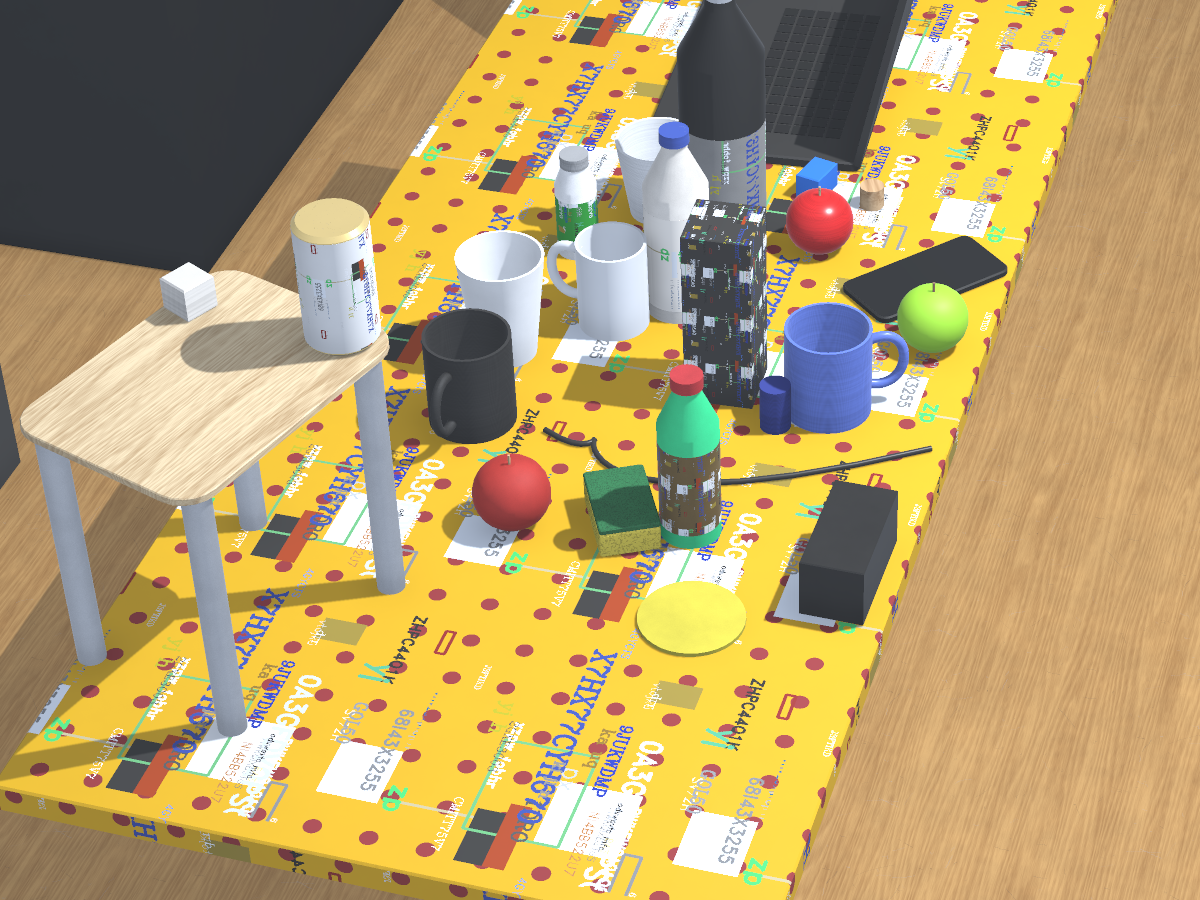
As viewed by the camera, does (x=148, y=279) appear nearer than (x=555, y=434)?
No

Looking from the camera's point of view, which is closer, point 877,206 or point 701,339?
point 701,339

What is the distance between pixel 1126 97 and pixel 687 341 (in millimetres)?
1989

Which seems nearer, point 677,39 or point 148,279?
point 677,39

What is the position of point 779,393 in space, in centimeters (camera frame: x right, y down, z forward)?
(17.0, -5.4, 285.8)

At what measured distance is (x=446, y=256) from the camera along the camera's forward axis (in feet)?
10.319

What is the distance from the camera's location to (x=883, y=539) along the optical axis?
2691mm

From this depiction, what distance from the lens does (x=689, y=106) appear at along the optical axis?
300.4 centimetres

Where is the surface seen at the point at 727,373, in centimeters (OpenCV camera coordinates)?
(12.3, -7.4, 290.1)

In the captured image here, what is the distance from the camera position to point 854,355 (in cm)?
283.6

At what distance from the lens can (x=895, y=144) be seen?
3.277m

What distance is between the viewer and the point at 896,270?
3.078 m

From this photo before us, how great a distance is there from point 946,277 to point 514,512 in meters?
0.582

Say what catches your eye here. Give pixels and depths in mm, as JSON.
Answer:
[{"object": "bottle", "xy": [574, 196], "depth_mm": 3080}, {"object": "mug", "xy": [834, 366], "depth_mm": 2836}]

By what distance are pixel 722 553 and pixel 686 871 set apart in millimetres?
398

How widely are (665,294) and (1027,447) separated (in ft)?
3.708

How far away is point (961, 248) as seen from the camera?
122.20 inches

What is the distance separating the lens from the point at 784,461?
112.42 inches
